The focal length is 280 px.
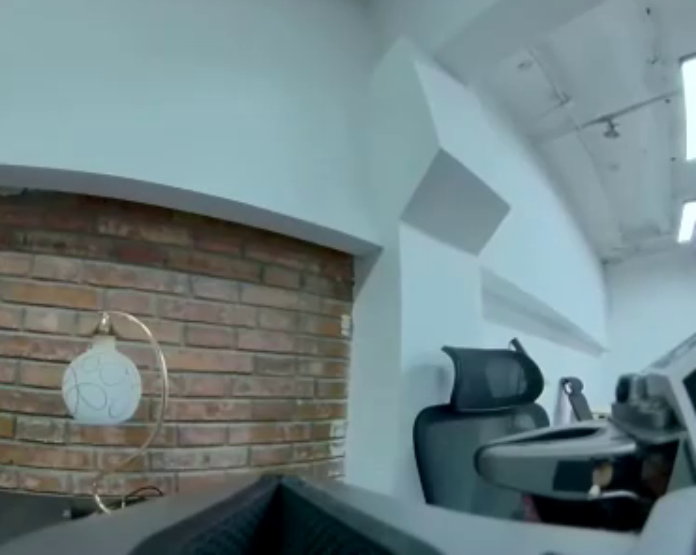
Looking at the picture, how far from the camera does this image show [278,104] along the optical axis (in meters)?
0.716

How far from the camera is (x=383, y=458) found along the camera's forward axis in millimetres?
623

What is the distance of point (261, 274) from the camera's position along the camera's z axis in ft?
2.326

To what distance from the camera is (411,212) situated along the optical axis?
79.8cm

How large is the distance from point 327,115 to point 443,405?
2.742 ft

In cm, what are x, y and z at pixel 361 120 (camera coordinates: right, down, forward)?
(5.6, -51.1, 91.5)

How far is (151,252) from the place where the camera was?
0.550 meters

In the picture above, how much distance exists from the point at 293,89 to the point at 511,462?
0.937 meters

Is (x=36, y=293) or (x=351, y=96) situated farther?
(x=351, y=96)

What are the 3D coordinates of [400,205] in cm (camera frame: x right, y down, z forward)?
(14.2, -19.4, 78.6)

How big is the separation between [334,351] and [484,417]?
431 millimetres

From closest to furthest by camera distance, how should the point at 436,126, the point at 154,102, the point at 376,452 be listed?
the point at 154,102 < the point at 376,452 < the point at 436,126

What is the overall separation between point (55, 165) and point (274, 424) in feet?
2.468

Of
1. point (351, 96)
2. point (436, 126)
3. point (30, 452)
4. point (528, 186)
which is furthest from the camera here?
point (528, 186)

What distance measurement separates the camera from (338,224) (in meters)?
0.726

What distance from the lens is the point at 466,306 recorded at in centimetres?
89.7

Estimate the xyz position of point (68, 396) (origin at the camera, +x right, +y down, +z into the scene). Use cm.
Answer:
(-40.6, 16.0, 26.3)

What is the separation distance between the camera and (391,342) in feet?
2.345

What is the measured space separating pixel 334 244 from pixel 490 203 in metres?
0.511

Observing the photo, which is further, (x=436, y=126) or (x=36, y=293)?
(x=436, y=126)

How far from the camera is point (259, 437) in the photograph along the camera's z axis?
591 mm

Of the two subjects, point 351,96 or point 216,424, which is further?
point 351,96

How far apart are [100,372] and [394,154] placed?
0.878 metres
